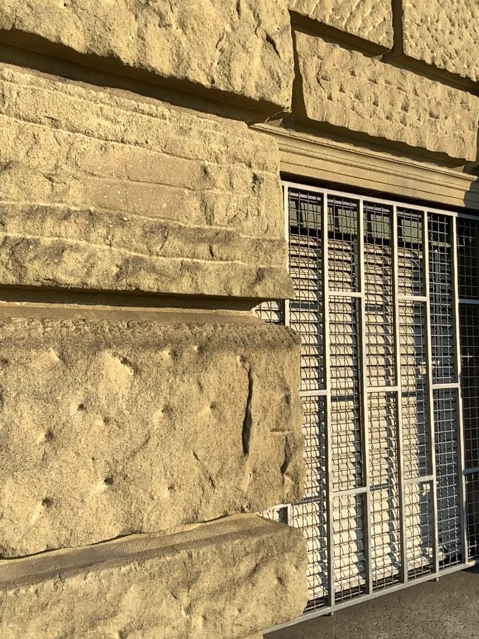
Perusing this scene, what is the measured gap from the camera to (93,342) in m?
1.43

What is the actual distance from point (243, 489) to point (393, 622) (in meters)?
1.07

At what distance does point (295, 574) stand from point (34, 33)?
53.6 inches

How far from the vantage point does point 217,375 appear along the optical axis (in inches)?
62.8

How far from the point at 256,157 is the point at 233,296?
0.37m

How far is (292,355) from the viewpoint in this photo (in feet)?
5.77

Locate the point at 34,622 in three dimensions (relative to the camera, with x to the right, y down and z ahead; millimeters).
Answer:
(-377, 558, 1321)

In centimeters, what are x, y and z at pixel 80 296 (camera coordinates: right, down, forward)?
(-35, -5, 151)

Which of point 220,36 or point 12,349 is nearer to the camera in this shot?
point 12,349

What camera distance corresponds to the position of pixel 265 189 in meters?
1.77

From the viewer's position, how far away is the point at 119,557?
1.50m

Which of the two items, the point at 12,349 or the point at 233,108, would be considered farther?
the point at 233,108

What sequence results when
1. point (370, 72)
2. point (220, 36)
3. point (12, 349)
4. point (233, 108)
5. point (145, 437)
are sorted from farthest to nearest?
1. point (370, 72)
2. point (233, 108)
3. point (220, 36)
4. point (145, 437)
5. point (12, 349)

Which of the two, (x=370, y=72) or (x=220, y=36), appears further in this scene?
(x=370, y=72)

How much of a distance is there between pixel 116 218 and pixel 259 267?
1.27ft

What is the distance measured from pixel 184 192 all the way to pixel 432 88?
1589 millimetres

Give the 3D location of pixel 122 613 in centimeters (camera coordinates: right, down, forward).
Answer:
(-23, 58, 142)

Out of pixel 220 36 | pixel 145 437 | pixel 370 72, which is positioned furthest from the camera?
pixel 370 72

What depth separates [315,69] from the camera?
235 centimetres

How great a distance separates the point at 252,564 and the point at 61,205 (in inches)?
35.8

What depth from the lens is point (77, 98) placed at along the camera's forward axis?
1.47 meters

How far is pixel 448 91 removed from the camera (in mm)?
2801

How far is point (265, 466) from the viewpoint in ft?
5.44
